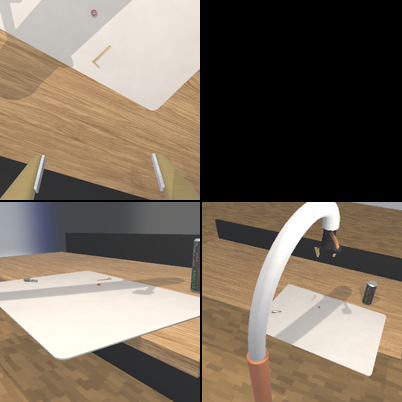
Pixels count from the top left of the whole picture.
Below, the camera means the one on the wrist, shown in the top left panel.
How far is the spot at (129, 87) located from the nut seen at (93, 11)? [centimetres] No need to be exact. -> distance from the spot at (129, 87) to the nut seen at (93, 11) is roughly 18cm
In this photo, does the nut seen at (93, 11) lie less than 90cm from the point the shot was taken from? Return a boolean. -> true
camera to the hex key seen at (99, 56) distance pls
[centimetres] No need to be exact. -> In camera coordinates, the hex key seen at (99, 56) has a depth of 41cm.
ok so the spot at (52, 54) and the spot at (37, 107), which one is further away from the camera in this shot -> Of the spot at (52, 54) and the spot at (37, 107), the camera is farther from the spot at (37, 107).
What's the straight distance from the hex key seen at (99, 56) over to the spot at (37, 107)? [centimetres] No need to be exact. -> The segment joining the hex key seen at (99, 56) and the spot at (37, 107) has a length of 20cm.
